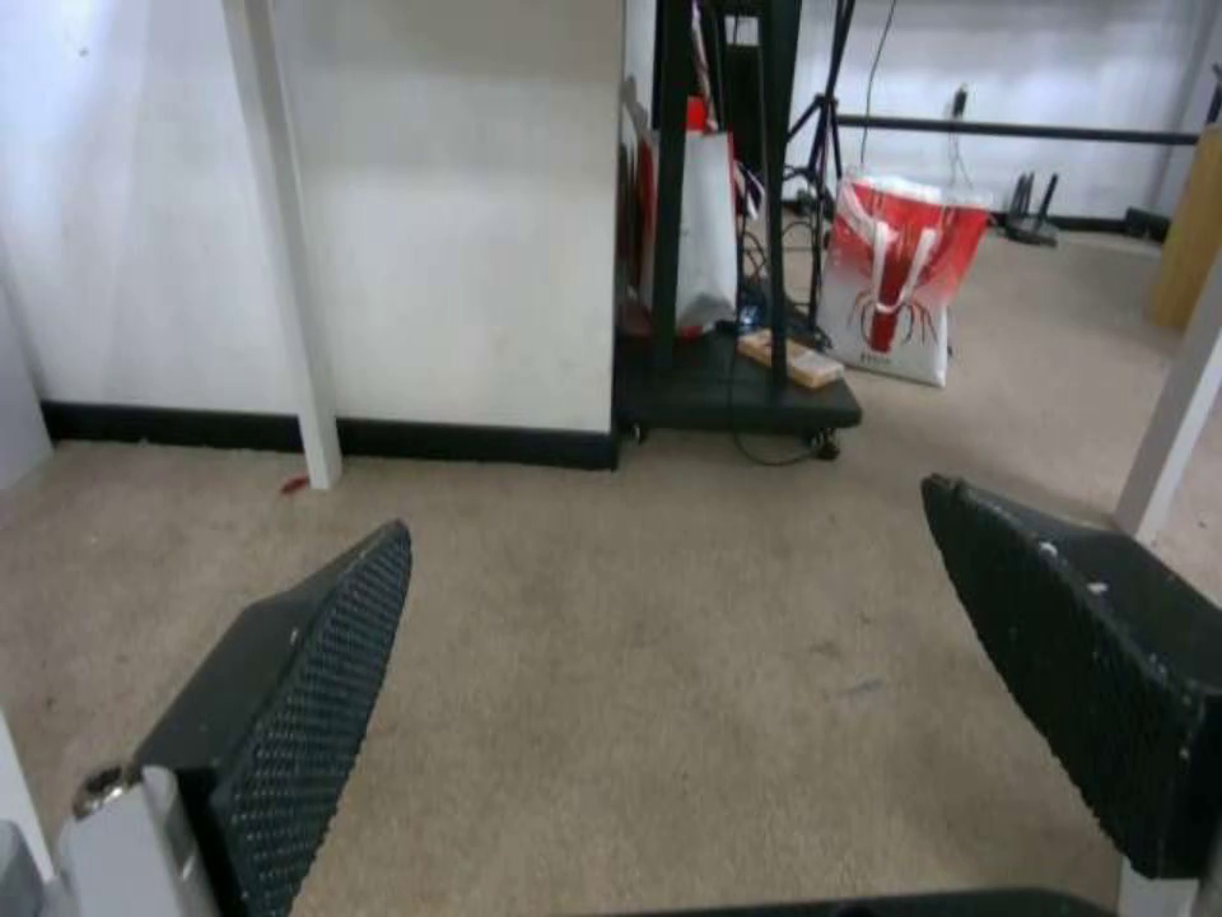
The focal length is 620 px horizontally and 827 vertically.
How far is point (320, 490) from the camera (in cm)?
91.7
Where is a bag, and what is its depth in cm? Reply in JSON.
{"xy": [905, 237], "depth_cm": 124.0}
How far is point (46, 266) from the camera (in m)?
0.895
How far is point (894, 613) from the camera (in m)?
0.762
